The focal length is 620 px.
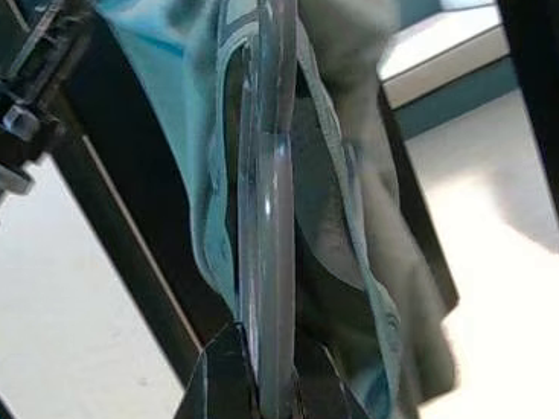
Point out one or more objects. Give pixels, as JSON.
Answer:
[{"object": "garment", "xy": [175, 72]}]

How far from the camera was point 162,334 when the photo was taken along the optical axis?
3.372ft

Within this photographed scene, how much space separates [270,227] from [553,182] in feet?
3.560

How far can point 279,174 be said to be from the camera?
0.261 feet

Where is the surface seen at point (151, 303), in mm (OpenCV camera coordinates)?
(-220, 160, 1018)

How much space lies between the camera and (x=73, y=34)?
0.320 metres

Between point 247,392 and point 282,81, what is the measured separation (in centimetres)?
4.0

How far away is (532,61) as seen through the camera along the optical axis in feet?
3.291

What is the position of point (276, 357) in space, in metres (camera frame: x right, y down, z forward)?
(-0.001, 0.019, 0.079)

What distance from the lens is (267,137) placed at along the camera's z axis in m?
0.079

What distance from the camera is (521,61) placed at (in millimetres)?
1019

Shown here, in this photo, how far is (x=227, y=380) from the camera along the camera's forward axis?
0.078m

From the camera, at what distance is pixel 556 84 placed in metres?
0.990
